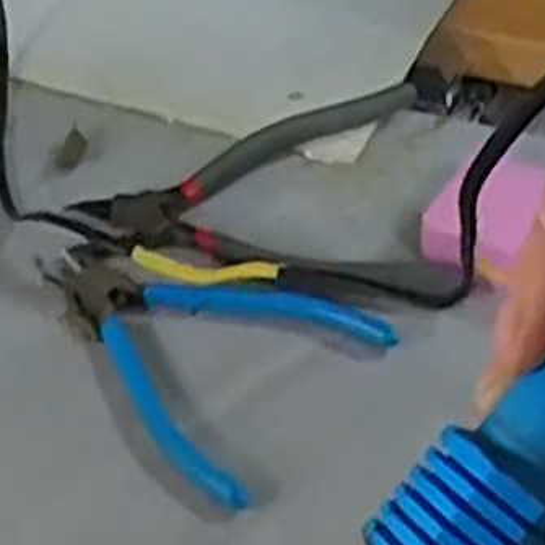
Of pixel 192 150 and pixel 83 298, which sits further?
pixel 192 150

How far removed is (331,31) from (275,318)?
21.1 cm

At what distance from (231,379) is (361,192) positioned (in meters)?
0.127

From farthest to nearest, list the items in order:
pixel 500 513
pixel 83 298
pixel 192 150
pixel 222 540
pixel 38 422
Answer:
pixel 192 150 > pixel 83 298 > pixel 38 422 > pixel 222 540 > pixel 500 513

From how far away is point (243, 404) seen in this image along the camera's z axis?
46.6cm

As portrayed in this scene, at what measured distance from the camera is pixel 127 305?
1.667 ft

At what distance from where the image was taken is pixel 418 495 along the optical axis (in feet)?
0.641

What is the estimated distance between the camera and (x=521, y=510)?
19.0cm

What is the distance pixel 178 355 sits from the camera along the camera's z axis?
49.2 centimetres

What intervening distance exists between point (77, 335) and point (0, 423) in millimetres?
51

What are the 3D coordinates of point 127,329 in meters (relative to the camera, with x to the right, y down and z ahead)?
(-0.060, 0.023, 0.498)

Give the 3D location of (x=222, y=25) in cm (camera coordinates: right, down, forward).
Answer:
(-2.8, -13.7, 66.2)

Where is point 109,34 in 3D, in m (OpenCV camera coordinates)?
(-0.090, -0.131, 0.662)

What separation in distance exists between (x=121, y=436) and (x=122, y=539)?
0.153ft

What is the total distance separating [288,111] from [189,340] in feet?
0.526

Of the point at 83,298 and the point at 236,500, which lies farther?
the point at 83,298

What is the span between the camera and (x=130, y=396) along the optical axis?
0.471 m

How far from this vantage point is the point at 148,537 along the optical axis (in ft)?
1.389

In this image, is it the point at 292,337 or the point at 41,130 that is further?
the point at 41,130

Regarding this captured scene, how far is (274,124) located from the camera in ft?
1.968

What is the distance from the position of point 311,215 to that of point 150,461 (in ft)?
0.509

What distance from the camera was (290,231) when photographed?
54.7 centimetres

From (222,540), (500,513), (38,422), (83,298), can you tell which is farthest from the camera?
(83,298)
